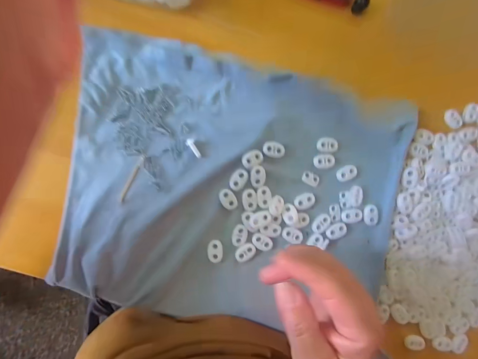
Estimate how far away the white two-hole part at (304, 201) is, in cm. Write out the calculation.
Opposite edges: (293, 201), (315, 201)
Actual size ≈ 2.2 cm
Size in the image = 315 - 293 = 22 px
Focal length ≈ 260 px
Depth = focal length * actual size / size in the image = 260 * 2.2 / 22 = 26.0 cm
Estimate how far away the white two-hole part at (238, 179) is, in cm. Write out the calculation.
Opposite edges: (245, 170), (231, 189)
Actual size ≈ 2.4 cm
Size in the image = sqrt((245 - 231)^2 + (189 - 170)^2) = 24 px
Depth = focal length * actual size / size in the image = 260 * 2.4 / 24 = 26.0 cm
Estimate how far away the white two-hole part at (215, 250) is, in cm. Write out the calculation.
Opposite edges: (215, 239), (215, 263)
Actual size ≈ 2.4 cm
Size in the image = 263 - 239 = 24 px
Depth = focal length * actual size / size in the image = 260 * 2.4 / 24 = 26.0 cm
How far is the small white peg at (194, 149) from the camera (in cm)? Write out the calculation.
Opposite edges: (189, 138), (198, 158)
Actual size ≈ 2.2 cm
Size in the image = sqrt((198 - 189)^2 + (158 - 138)^2) = 22 px
Depth = focal length * actual size / size in the image = 260 * 2.2 / 22 = 26.0 cm
